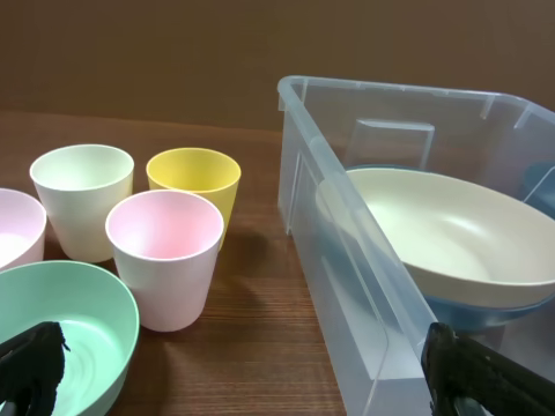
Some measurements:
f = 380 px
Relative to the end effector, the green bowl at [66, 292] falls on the left.
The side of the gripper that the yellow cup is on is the left.
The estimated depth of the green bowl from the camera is 0.262 m.
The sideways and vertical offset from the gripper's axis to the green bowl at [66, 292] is 0.126 m left and 0.096 m down.
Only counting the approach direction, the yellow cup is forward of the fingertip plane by 0.250 m.
